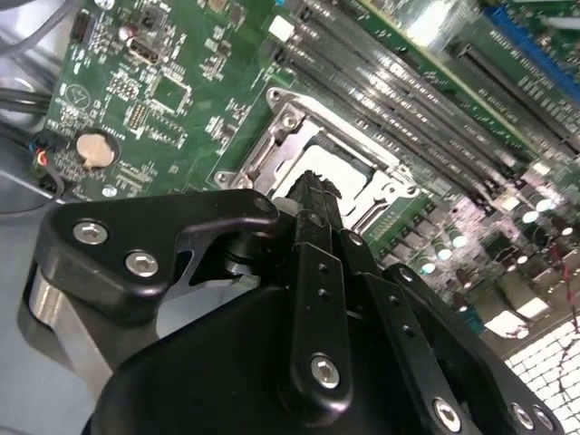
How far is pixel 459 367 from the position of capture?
91 millimetres

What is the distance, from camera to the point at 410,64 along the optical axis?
0.165 meters

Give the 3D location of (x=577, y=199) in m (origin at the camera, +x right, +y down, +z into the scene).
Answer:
(0.170, -0.009, 0.209)

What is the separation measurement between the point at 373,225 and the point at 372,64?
0.094 metres

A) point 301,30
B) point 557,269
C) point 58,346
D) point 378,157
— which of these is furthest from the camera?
point 557,269

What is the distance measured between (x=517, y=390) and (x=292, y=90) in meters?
0.151

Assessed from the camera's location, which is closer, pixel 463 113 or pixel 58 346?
pixel 58 346

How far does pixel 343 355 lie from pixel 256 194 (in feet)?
0.201

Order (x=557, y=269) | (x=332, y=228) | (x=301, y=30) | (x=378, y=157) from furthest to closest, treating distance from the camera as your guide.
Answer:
(x=557, y=269) → (x=378, y=157) → (x=301, y=30) → (x=332, y=228)

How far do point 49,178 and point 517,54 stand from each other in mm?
253

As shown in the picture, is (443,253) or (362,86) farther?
(443,253)

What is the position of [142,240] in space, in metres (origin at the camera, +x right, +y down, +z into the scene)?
(-0.031, 0.005, 0.075)

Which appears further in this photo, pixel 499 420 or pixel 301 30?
pixel 301 30

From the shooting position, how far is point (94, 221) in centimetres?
7.4

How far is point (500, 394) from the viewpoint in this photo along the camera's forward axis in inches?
3.11

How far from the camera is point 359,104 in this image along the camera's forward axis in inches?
7.13

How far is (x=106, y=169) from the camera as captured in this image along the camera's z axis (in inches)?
8.12

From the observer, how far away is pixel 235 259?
10.8 centimetres

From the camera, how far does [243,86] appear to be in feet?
0.590

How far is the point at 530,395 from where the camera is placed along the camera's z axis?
0.084 metres

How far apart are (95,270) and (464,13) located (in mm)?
180

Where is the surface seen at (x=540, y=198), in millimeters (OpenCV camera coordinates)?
(143, -10, 202)

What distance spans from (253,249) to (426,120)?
4.94 inches
